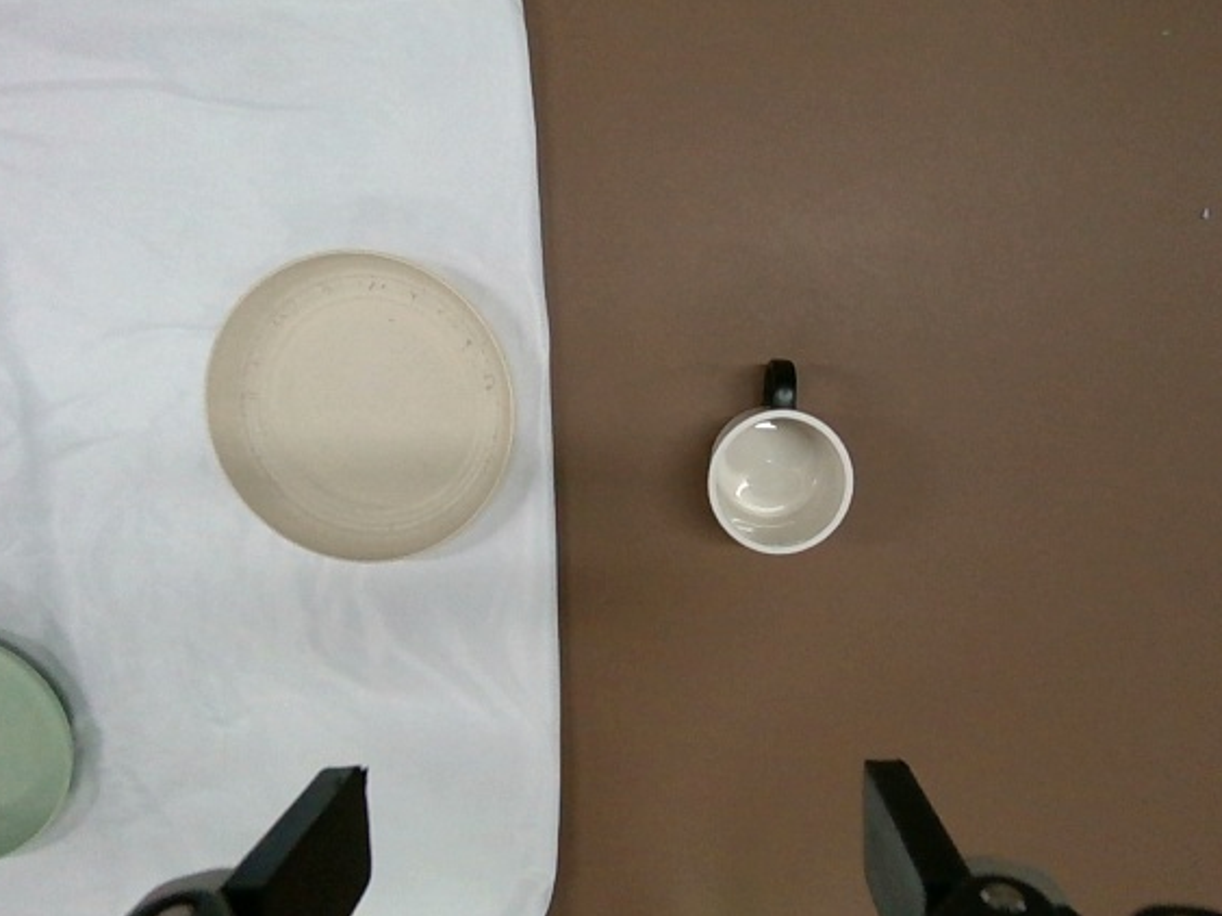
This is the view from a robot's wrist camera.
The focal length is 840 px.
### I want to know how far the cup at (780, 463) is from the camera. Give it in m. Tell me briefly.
0.628 m from the camera.

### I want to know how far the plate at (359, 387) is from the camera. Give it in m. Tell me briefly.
0.619 m from the camera.

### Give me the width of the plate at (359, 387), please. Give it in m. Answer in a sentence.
My estimate is 0.221 m.

